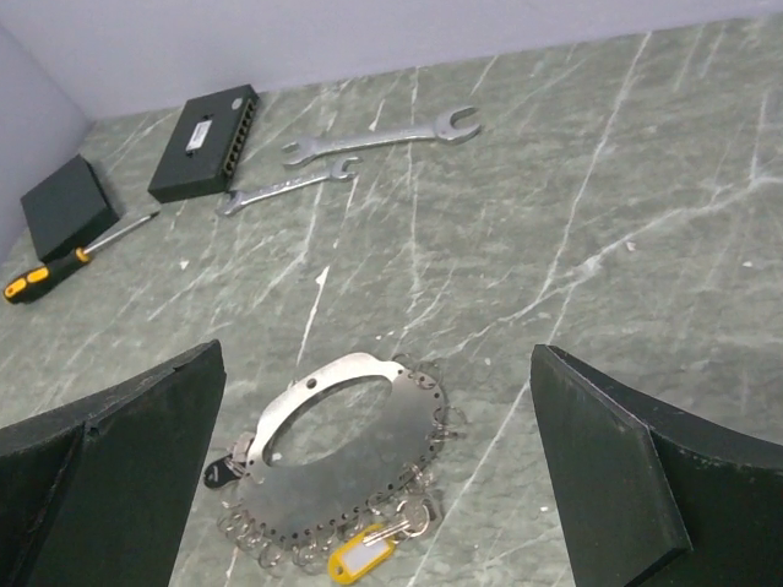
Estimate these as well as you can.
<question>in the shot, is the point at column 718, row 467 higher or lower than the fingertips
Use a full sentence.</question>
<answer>The point at column 718, row 467 is lower in the shot.</answer>
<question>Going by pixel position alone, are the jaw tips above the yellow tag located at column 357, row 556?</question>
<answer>Yes.</answer>
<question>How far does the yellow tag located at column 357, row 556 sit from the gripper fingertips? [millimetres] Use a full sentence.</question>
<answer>The distance from the fingertips to the yellow tag located at column 357, row 556 is 256 millimetres.</answer>
